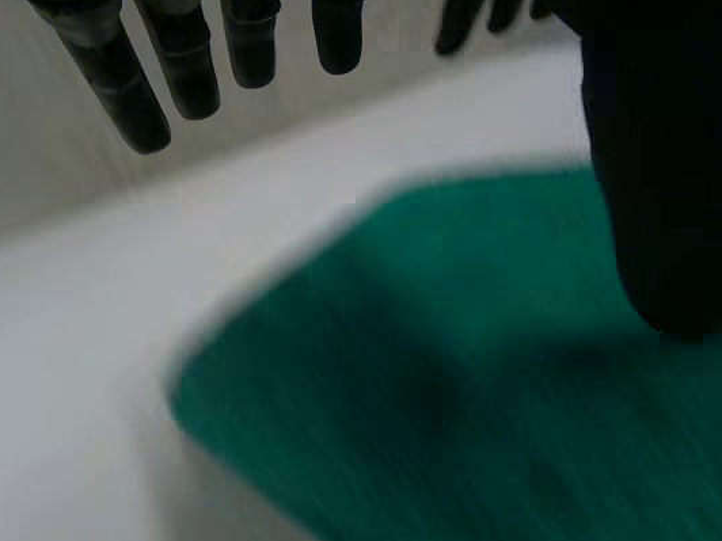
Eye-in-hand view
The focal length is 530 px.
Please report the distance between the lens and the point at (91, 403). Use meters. 0.270m
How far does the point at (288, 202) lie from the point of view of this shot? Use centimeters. 48.0cm
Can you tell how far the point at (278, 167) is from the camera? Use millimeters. 591mm
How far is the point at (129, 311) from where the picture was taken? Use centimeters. 34.6cm
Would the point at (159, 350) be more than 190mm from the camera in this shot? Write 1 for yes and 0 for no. 1
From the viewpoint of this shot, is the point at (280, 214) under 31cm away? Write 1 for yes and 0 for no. 0
